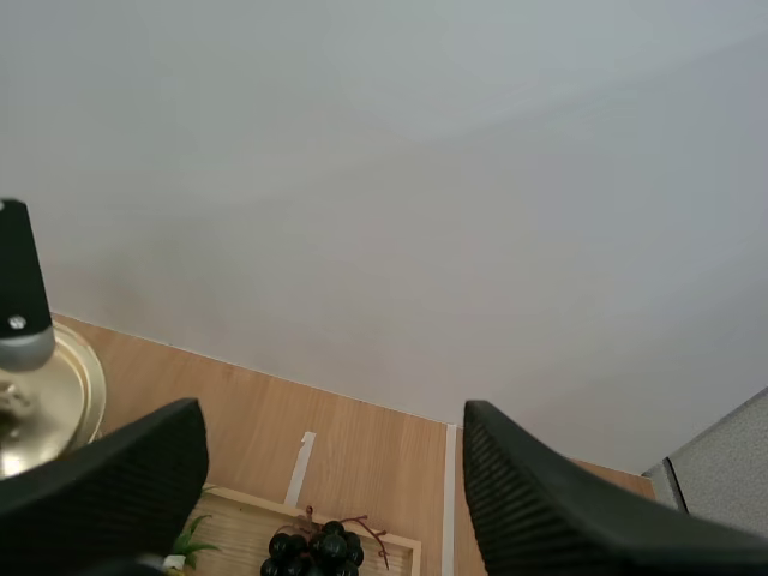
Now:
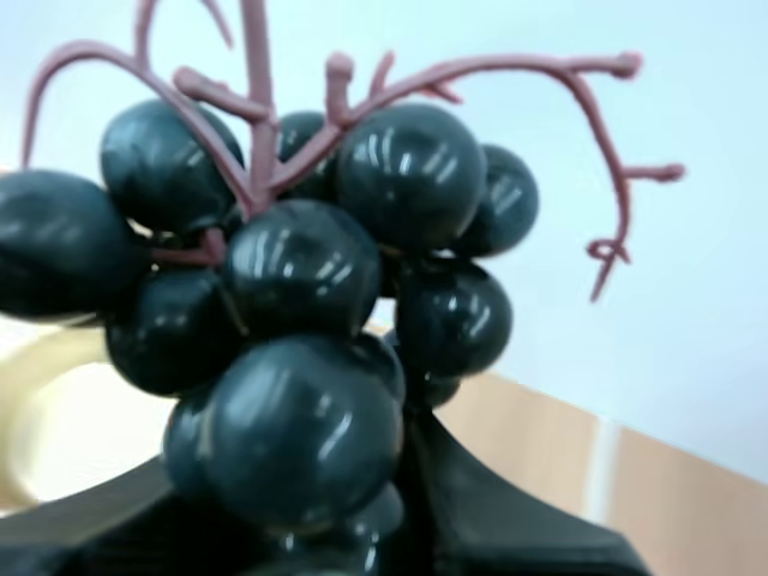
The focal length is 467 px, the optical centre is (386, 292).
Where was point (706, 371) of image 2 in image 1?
[509, 375]
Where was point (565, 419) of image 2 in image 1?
[424, 430]
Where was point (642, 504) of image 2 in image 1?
hidden
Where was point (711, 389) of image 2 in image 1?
[514, 388]
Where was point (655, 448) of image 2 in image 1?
hidden
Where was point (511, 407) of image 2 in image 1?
[383, 427]
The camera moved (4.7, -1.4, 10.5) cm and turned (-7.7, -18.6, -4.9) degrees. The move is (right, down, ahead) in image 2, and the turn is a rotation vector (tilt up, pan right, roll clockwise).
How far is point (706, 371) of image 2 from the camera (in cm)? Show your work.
Match in image 1: (509, 375)
Lens distortion: small
Corrected for the turn = (509, 375) rotated by (7.7, 18.6, 4.9) degrees = (683, 337)
Parallax in y = 337 - 371 = -34 px
Pixels from centre = 337 - 292 = 45 px
Depth = (focal length × move down - pixels from centre × move ahead) / parallax = (467 × (-1.4) - 45 × 10.5) / (-34) = (-653.8 - 472.5) / (-34) = -1126.3 / (-34) = 33.1 cm
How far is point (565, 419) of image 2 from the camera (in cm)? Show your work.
Match in image 1: (424, 430)
Lens distortion: small
Corrected for the turn = (424, 430) rotated by (7.7, 18.6, 4.9) degrees = (572, 381)
Parallax in y = 381 - 419 = -38 px
Pixels from centre = 381 - 292 = 89 px
Depth = (focal length × move down - pixels from centre × move ahead) / parallax = (467 × (-1.4) - 89 × 10.5) / (-38) = (-653.8 - 934.5) / (-38) = -1588.3 / (-38) = 41.8 cm
